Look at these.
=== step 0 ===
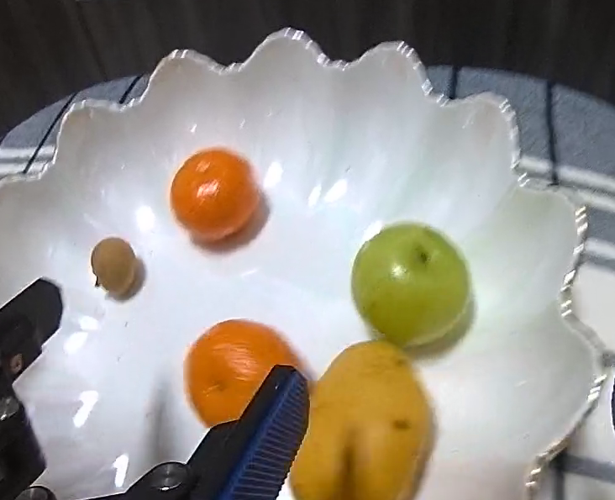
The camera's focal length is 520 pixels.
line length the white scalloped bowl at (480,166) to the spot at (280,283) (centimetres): 11
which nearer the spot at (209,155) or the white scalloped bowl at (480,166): white scalloped bowl at (480,166)
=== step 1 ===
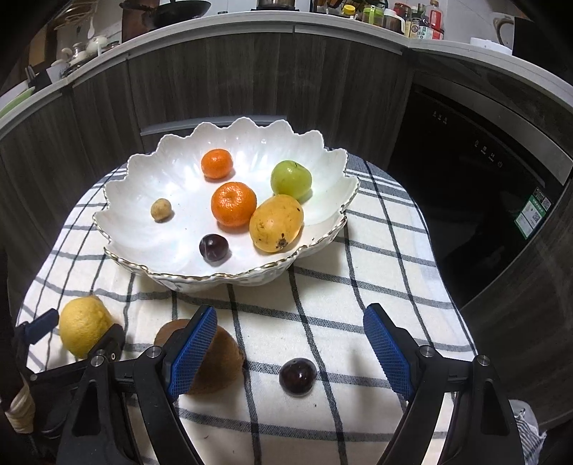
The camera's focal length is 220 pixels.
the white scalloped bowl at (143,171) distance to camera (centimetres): 24
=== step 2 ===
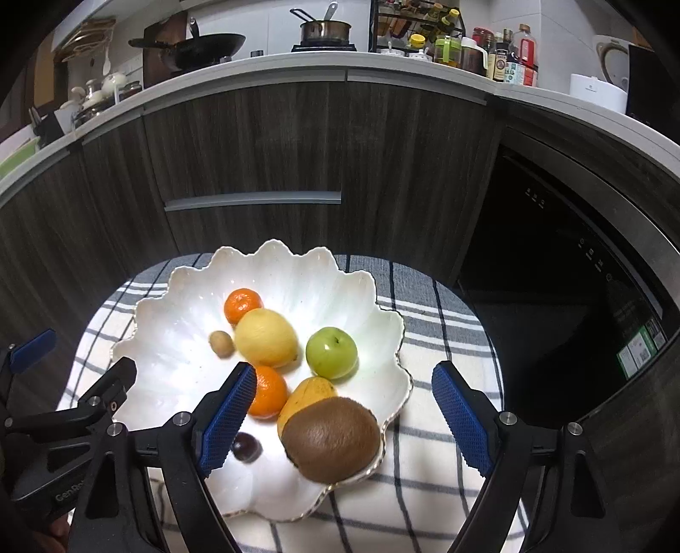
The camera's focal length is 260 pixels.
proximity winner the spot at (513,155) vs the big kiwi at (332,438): big kiwi at (332,438)
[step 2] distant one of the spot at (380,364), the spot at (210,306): spot at (210,306)
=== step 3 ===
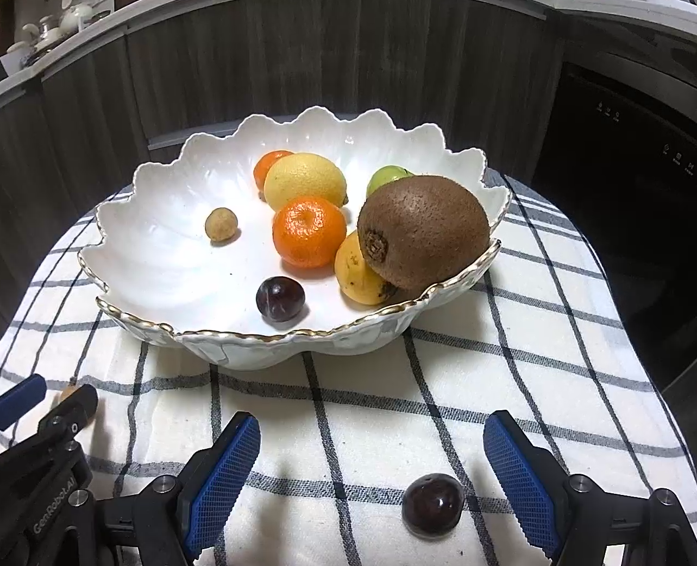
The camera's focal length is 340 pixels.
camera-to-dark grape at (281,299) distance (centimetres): 18
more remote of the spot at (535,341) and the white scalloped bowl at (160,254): white scalloped bowl at (160,254)
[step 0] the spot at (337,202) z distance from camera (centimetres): 27
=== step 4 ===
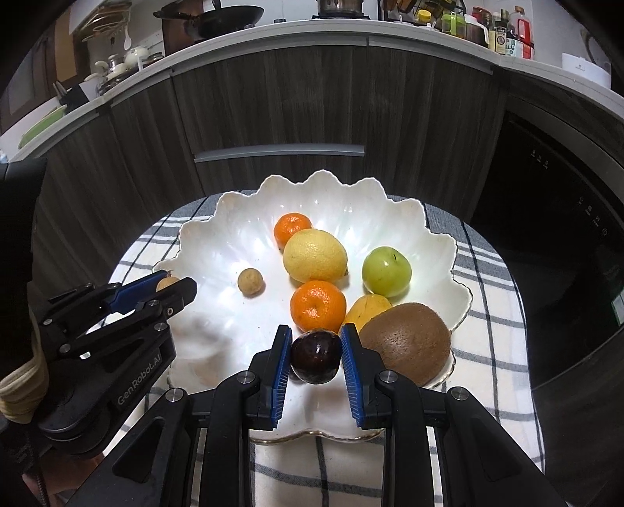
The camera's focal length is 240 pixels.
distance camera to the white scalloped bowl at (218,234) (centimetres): 26
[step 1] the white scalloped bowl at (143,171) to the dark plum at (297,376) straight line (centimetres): 30
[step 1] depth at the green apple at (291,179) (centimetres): 23
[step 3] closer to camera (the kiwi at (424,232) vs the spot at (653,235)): kiwi at (424,232)
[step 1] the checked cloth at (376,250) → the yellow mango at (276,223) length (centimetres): 12
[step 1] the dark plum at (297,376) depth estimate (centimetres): 13
